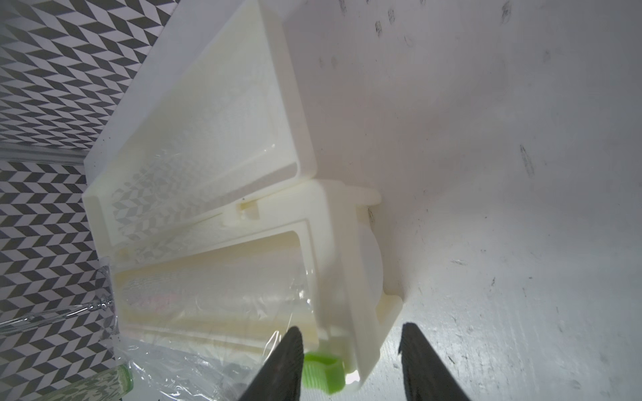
<question>What distance is the open dispenser box near (208, 122) from the camera at?</question>
<answer>~13.7 centimeters</answer>
<question>Give the depth of point (248, 33) relative to the camera.</question>
<answer>~9.7 centimeters</answer>
<question>Need to know the nearer one: point (551, 236) or point (329, 187).</question>
<answer>point (329, 187)</answer>
<question>How far is point (426, 98) from me, looking through this camera?</question>
<answer>~14.7 centimeters</answer>
